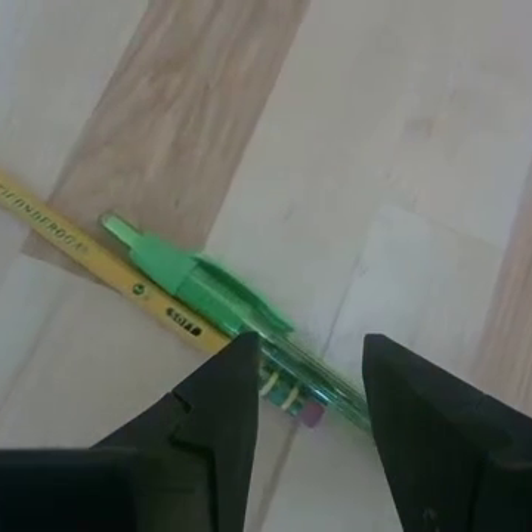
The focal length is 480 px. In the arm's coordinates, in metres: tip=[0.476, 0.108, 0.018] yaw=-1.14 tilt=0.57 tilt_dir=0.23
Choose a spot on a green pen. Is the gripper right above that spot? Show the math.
Green pen: pixel (207, 288)
Going straight down, the gripper lands at: (294, 353)
Error right in the picture ≈ -0.024 m
Error up in the picture ≈ 0.017 m
Picture right, in the arm's axes = (cos(yaw), sin(yaw)) = (cos(-1.14), sin(-1.14)) = (0.418, -0.909)
Picture up, in the arm's axes = (-sin(yaw), cos(yaw)) = (0.909, 0.418)
Move = error right × picture right + error up × picture up = -0.024 × (0.418, -0.909) + 0.017 × (0.909, 0.418) = (0.005, 0.029) m
Target = tip + move = (0.476, 0.108) + (0.005, 0.029) = (0.481, 0.137) m
Distance to move = √(0.005² + 0.029²) = 0.029 m
Lined up (within 0.02 m)? 0.029 ≥ 0.02, so no
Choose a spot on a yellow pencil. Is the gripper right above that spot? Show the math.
Yellow pencil: pixel (15, 207)
Going straight down, the gripper lands at: (294, 353)
Error right in the picture ≈ -0.079 m
Error up in the picture ≈ 0.039 m
Picture right, in the arm's axes = (cos(yaw), sin(yaw)) = (cos(-1.14), sin(-1.14)) = (0.418, -0.909)
Picture up, in the arm's axes = (-sin(yaw), cos(yaw)) = (0.909, 0.418)
Move = error right × picture right + error up × picture up = -0.079 × (0.418, -0.909) + 0.039 × (0.909, 0.418) = (0.002, 0.088) m
Target = tip + move = (0.476, 0.108) + (0.002, 0.088) = (0.478, 0.196) m
Distance to move = √(0.002² + 0.088²) = 0.088 m
Lined up (within 0.02 m)? 0.088 ≥ 0.02, so no
